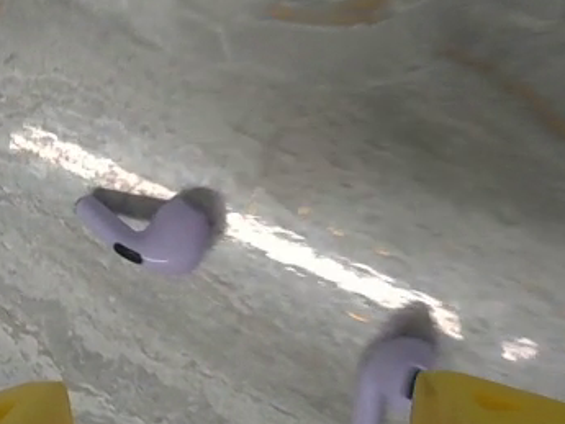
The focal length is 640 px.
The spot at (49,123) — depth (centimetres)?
roughly 14.6 cm
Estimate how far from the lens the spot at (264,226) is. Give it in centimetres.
roughly 14.3 cm
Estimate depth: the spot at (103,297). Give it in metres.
roughly 0.159 m
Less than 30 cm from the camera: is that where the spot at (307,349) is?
yes
